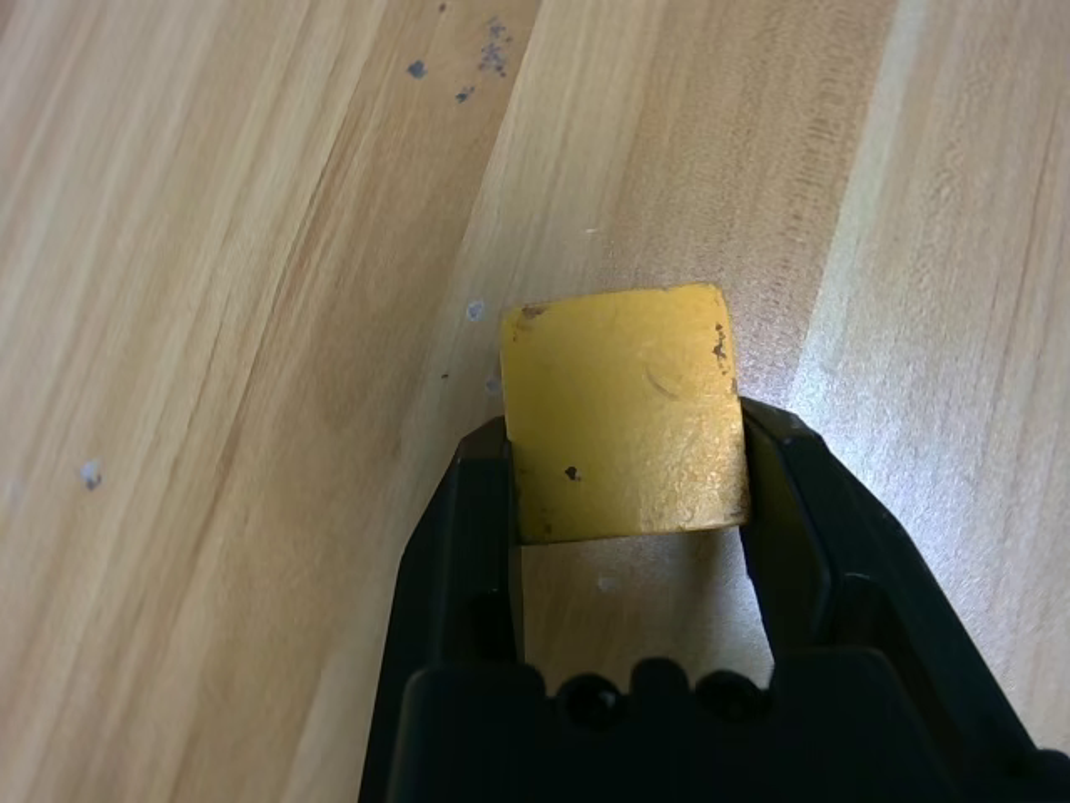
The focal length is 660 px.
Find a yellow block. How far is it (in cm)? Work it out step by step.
Pixel: (629, 419)
Endpoints: (610, 294), (636, 533)
Apparent size = √((636 − 610)² + (533 − 294)²) = 240 px
Physical size ≈ 4.0 cm
Depth = focal length × physical size / apparent size = 660 × 4.0 / 240 = 11.0 cm
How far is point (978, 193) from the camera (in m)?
0.143
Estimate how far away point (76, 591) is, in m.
0.154
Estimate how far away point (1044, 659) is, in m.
0.128
